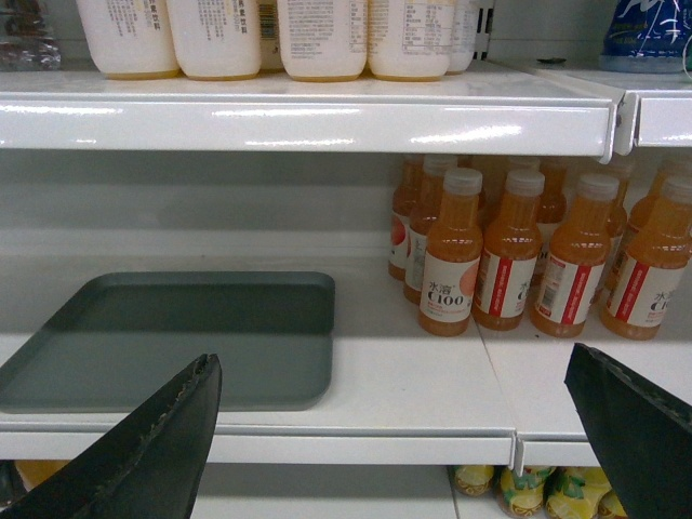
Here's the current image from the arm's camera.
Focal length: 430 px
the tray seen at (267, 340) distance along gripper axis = 32 cm
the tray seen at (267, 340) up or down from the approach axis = down
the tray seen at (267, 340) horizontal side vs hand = left
